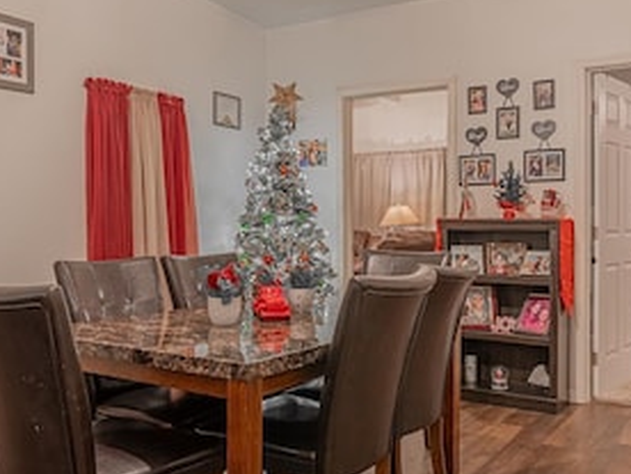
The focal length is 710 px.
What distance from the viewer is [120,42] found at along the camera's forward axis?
14.5 feet

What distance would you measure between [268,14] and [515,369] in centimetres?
316

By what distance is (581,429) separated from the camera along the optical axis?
3.88 meters

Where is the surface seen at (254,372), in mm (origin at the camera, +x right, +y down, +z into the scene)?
(-157, 349, 1830)

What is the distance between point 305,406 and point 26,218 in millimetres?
2156

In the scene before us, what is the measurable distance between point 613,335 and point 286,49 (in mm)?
3255

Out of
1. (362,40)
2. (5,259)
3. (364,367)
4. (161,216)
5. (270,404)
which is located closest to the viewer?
(364,367)

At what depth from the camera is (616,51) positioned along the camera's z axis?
4326 millimetres

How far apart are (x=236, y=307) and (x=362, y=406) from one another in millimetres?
677

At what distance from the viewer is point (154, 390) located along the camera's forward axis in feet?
9.30

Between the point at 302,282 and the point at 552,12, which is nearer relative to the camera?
the point at 302,282

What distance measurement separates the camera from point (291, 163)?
4.48 m

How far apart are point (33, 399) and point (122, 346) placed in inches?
15.4

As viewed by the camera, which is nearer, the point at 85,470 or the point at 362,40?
the point at 85,470

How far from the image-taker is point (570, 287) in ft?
14.5

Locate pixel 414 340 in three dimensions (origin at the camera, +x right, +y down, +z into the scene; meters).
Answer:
(0.34, 0.35, 2.41)

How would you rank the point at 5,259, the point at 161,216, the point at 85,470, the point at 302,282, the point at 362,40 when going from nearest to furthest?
1. the point at 85,470
2. the point at 302,282
3. the point at 5,259
4. the point at 161,216
5. the point at 362,40

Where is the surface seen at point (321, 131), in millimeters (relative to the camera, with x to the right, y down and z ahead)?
(45, -814, 5484)

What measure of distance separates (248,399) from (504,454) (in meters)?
2.03

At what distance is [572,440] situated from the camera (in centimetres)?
367

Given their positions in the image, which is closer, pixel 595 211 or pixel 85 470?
pixel 85 470

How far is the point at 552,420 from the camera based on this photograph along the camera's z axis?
13.4 feet

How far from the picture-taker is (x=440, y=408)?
9.14ft
